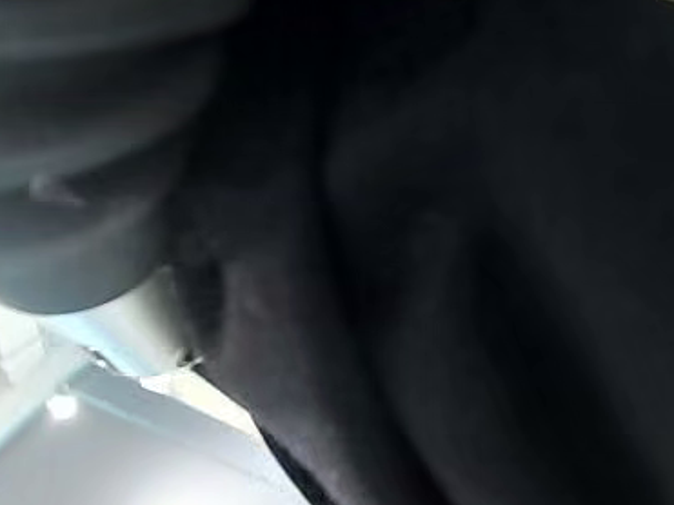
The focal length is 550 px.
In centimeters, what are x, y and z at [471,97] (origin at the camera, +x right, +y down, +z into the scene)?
(1.5, -1.7, 6.2)

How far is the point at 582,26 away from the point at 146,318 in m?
0.071

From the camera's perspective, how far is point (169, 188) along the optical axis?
0.071 m

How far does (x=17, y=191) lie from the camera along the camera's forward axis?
0.065 metres

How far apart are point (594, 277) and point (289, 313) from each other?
0.115 ft

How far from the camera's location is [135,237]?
7.3 cm

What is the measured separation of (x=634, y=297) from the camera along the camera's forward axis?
5.6 centimetres

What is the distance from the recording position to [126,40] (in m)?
0.056

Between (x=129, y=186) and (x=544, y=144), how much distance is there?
0.048m

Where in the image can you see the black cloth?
(602,309)

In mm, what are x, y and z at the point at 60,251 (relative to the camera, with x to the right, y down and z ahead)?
(-34, 0, 70)

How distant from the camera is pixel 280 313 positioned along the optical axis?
0.225 feet

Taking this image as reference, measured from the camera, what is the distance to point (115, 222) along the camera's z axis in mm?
70

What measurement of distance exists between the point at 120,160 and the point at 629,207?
0.056 m

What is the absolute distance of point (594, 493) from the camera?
0.060m
